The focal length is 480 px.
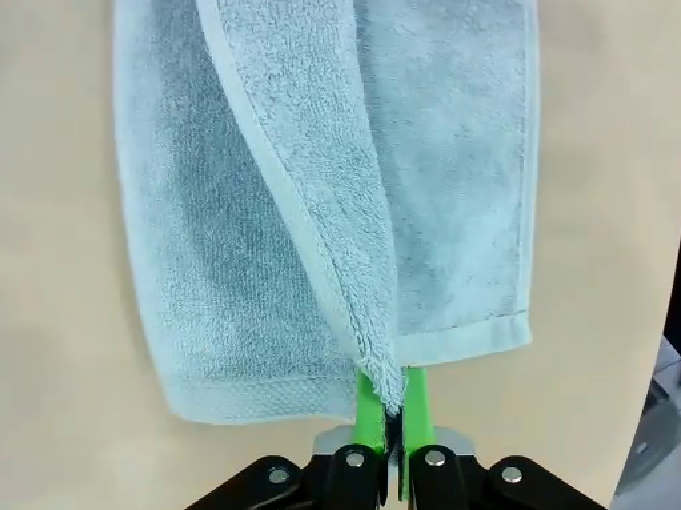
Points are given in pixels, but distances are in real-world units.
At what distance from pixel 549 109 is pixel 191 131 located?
0.156 meters

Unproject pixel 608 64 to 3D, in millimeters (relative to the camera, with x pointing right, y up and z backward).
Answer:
(129, 95, -198)

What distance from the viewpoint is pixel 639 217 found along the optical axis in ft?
0.742

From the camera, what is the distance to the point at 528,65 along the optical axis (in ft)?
0.627

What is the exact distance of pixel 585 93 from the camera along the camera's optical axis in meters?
0.201

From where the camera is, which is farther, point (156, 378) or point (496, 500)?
point (156, 378)

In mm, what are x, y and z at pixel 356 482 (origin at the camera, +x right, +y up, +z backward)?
(3, -48, -94)

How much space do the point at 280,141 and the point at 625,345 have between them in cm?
23.6

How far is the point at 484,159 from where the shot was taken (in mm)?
200

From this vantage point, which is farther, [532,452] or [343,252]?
[532,452]

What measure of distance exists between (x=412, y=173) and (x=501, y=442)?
0.552 feet

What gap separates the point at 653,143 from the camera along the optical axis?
21.5cm

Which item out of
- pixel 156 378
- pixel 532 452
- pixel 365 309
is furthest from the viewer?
pixel 532 452

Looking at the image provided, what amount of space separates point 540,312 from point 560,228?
4.5cm

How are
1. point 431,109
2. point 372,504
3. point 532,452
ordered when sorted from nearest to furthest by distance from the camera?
point 372,504 < point 431,109 < point 532,452

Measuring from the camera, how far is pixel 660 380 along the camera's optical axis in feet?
4.896

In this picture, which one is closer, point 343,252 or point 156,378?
point 343,252

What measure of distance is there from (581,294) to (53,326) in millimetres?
265

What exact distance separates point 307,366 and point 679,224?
224 mm

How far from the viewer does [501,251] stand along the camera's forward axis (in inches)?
8.40

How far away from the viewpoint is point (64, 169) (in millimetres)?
178

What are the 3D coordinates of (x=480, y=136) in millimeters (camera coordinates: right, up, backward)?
(59, 51, -197)

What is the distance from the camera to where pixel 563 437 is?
0.266 metres
